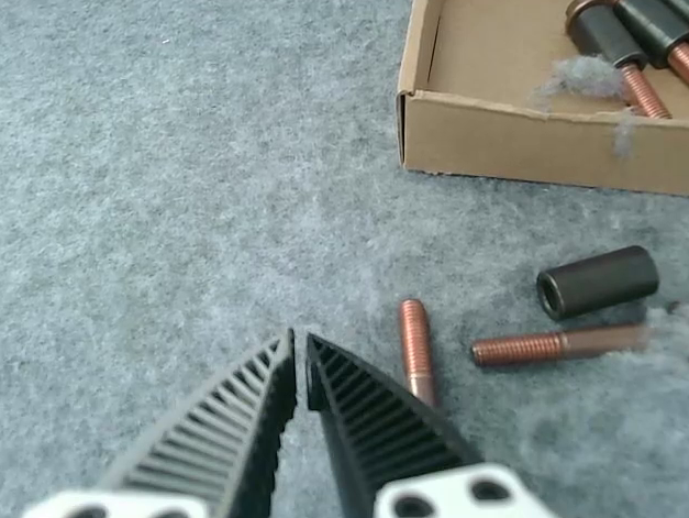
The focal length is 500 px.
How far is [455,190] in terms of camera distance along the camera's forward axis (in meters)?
0.195

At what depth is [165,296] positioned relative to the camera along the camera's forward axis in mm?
196

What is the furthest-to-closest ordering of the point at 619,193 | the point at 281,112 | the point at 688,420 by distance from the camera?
1. the point at 281,112
2. the point at 619,193
3. the point at 688,420

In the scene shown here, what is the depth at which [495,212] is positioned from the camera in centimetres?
18.8

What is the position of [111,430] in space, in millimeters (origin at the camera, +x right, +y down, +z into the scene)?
(-82, 60, 175)

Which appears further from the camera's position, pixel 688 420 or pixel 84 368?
pixel 84 368

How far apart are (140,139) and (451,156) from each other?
0.150 m

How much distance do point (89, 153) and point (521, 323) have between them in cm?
21.1

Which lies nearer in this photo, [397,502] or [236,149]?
[397,502]

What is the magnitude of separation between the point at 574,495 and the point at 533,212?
0.313 feet

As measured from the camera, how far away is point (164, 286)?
19.9 centimetres

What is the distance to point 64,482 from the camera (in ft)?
0.557

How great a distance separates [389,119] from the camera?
21.9 centimetres

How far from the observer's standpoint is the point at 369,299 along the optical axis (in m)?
0.180

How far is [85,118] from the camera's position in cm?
25.5

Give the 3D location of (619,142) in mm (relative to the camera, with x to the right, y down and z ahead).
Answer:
(88, -37, 160)

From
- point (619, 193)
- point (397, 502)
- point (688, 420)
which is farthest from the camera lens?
point (619, 193)

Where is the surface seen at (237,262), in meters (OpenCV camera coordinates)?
(-0.042, 0.001, 0.198)

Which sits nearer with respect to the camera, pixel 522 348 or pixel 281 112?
pixel 522 348

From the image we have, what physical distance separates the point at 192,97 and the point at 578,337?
20.4 centimetres

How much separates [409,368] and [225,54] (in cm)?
19.1

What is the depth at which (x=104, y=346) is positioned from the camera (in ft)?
0.626

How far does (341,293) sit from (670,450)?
0.113m
